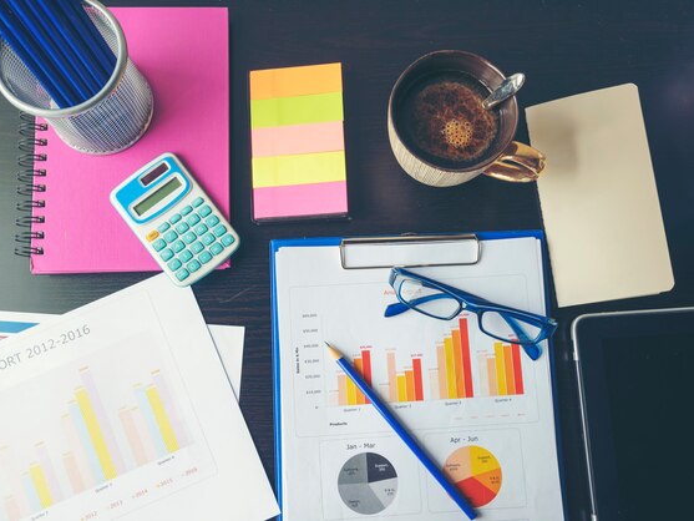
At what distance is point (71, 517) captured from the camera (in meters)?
0.56

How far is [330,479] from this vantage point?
1.88 ft

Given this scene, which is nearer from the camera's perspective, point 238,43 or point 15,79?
point 15,79

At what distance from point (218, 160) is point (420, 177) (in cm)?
21

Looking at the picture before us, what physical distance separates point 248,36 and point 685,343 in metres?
0.55

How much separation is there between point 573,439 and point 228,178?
44cm

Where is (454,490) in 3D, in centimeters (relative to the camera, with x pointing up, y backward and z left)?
(-22, -57, -10)

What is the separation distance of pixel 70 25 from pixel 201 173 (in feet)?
0.58

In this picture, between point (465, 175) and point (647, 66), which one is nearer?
point (465, 175)

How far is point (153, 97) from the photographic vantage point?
0.62m

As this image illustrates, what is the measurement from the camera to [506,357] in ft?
1.96

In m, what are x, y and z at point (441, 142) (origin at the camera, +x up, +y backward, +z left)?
(0.11, -0.56, -0.09)

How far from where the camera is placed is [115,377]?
1.91 ft

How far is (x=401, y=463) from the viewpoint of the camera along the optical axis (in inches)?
22.8

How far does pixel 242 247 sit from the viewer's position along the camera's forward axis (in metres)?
0.61

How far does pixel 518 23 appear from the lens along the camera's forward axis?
2.14ft

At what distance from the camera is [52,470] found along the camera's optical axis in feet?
1.86

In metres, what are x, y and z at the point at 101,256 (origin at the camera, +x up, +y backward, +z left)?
(0.00, -0.59, 0.25)

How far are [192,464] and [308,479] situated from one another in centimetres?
11

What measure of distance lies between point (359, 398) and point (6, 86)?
425 mm
